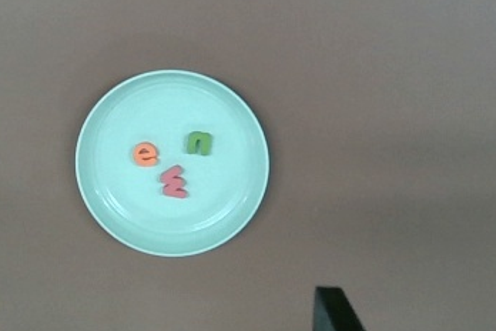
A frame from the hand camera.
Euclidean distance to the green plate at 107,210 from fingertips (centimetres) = 43.3
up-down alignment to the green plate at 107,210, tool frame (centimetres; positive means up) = -10.8
